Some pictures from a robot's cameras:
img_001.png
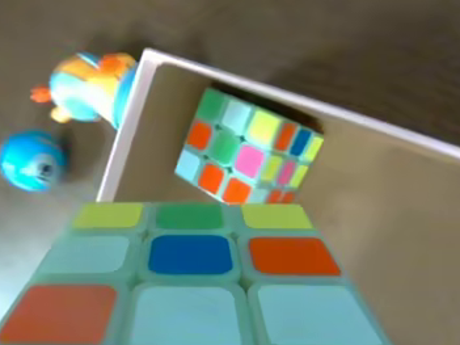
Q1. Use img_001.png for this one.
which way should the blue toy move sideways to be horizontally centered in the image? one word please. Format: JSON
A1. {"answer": "right"}

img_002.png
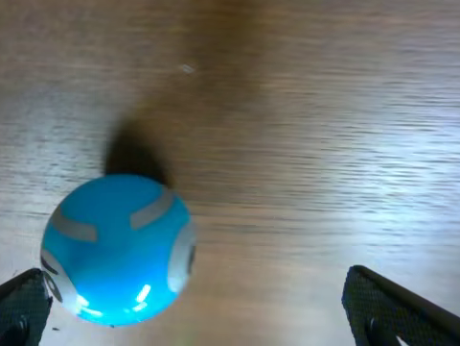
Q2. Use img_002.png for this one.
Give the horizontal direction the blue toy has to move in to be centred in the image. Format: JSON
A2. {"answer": "right"}

